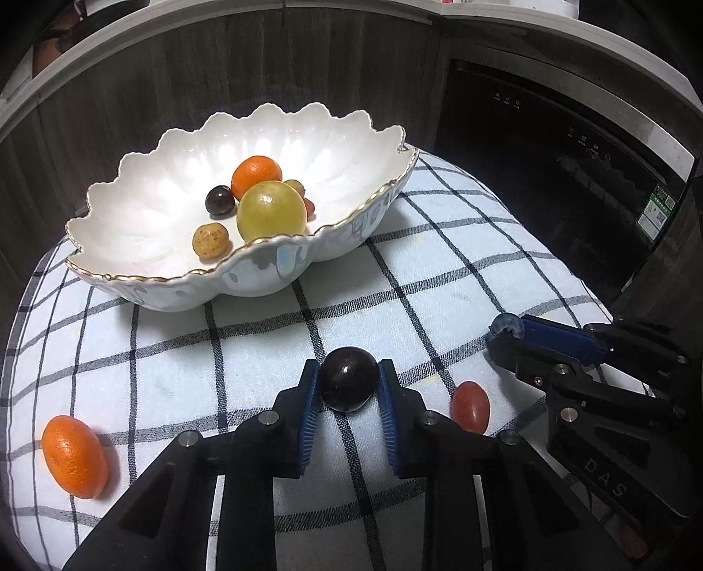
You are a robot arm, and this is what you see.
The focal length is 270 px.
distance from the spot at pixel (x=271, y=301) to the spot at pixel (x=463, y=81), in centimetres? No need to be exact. 66 cm
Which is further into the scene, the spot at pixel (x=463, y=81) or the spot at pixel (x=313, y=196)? the spot at pixel (x=463, y=81)
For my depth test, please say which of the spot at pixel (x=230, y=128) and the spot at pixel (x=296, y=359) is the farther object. the spot at pixel (x=230, y=128)
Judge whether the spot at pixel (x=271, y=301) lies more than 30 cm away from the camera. no
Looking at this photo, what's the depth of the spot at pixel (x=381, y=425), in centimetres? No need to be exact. 12 cm
